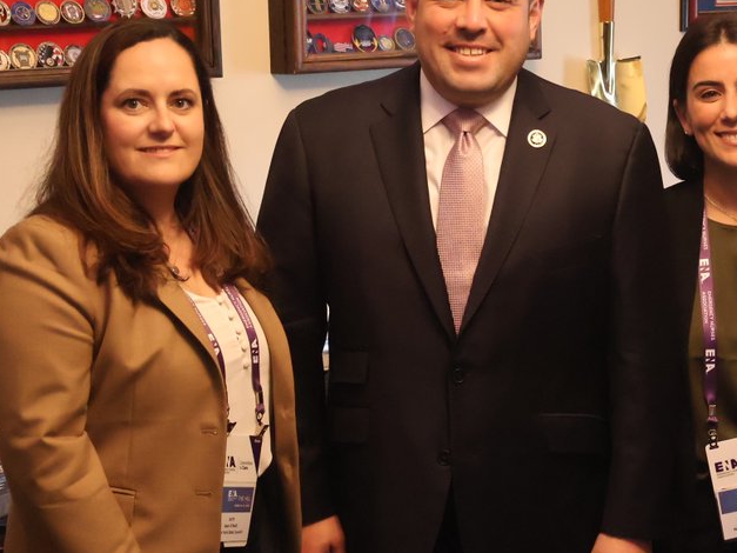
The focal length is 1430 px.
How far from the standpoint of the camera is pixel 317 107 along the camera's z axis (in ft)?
6.91

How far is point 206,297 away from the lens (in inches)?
77.1

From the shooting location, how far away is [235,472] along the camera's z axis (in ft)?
6.41

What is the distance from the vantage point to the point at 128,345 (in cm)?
183

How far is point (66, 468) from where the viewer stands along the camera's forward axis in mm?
1776

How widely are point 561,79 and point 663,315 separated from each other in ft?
5.30

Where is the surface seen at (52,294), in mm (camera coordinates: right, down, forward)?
(-383, 22, 1783)

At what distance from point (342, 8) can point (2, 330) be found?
5.05 feet

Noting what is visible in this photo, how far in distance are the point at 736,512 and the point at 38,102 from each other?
1.53m

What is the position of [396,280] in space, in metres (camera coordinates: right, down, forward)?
(0.04, 0.01, 2.00)

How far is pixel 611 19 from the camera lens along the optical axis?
3560 millimetres

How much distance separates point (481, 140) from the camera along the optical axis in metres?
2.06

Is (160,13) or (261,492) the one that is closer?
(261,492)

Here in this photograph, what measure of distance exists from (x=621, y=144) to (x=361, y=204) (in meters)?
0.39

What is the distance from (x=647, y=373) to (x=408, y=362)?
34 centimetres

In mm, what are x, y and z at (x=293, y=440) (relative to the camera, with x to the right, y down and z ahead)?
(-104, 230, 2025)

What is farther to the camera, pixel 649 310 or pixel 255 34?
pixel 255 34

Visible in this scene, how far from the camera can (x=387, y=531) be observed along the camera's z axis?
203 centimetres

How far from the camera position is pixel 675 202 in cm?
217

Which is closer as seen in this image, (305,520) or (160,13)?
(305,520)

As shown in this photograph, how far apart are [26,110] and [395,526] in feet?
3.99
